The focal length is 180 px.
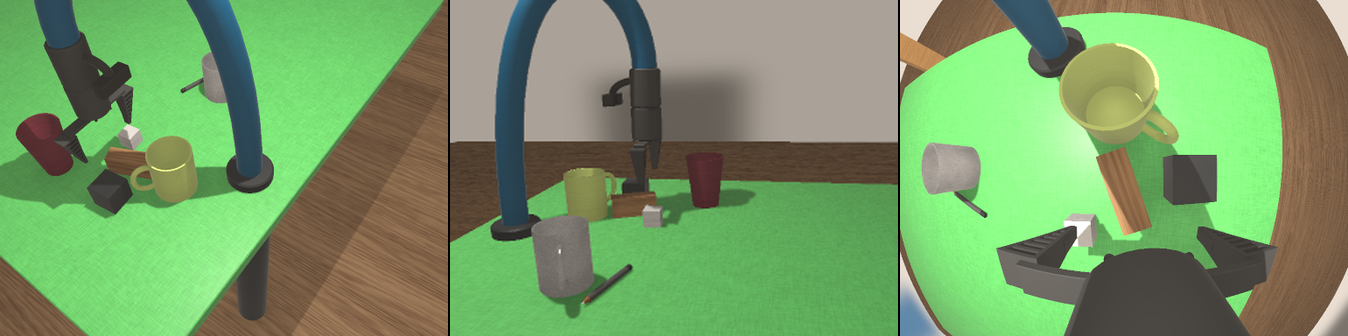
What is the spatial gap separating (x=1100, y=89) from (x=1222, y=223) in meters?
0.25

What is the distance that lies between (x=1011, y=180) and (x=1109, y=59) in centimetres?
21.2

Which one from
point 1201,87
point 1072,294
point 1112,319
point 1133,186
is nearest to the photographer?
point 1112,319

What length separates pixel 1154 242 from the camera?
221mm

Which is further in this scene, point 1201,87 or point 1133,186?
point 1201,87

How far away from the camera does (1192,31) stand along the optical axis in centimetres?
21.4

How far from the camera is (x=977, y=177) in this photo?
0.723ft

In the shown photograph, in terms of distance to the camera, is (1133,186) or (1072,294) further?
(1133,186)

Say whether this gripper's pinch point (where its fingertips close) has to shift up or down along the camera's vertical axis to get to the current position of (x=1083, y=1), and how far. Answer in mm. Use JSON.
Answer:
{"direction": "up", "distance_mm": 1333}

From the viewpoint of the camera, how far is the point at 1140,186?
220 mm

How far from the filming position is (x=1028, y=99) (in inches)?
8.73

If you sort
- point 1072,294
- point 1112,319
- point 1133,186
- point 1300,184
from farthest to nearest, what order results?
point 1300,184
point 1133,186
point 1072,294
point 1112,319

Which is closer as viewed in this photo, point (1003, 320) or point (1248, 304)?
point (1003, 320)

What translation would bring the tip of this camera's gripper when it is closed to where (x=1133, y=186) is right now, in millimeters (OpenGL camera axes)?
(-2, 38, -36)

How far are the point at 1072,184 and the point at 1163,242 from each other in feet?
0.47

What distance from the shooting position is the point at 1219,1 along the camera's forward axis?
0.85m

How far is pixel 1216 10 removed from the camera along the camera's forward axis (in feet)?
2.81

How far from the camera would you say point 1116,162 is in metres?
0.18

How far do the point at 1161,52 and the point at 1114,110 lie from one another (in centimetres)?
11.9

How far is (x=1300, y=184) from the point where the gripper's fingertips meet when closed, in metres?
1.55

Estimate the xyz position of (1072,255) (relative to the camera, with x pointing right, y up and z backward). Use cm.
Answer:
(-7.5, -12.6, -22.4)

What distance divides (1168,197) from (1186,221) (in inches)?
2.47

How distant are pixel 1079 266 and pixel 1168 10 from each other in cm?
147.9

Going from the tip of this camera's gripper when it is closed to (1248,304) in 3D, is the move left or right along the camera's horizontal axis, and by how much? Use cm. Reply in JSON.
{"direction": "right", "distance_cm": 105.6}

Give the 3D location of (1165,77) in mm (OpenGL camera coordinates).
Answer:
(58, 126, -217)

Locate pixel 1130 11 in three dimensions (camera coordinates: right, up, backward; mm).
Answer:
(46, 1087, -877)

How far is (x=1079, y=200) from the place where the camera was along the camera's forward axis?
0.22 meters
